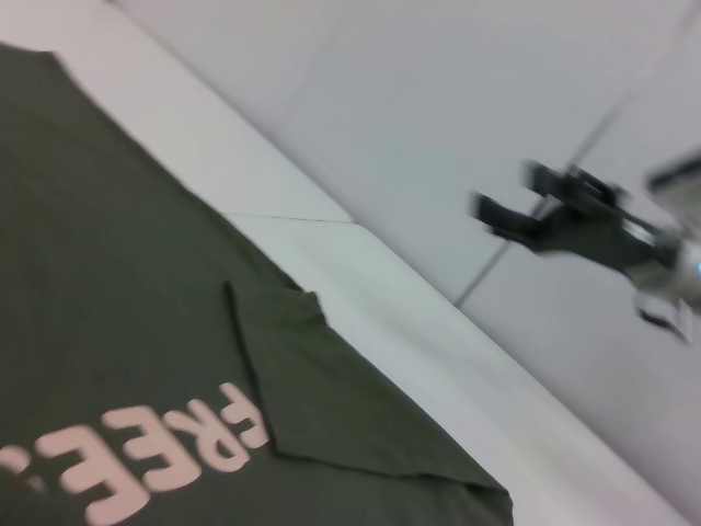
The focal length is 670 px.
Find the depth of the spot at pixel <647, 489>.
~77.0 cm
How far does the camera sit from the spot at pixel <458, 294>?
~89.1 cm
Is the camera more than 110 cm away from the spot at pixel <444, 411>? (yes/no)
No
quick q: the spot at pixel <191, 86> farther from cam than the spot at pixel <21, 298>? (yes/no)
Yes
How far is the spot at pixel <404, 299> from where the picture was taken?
~78.5 cm
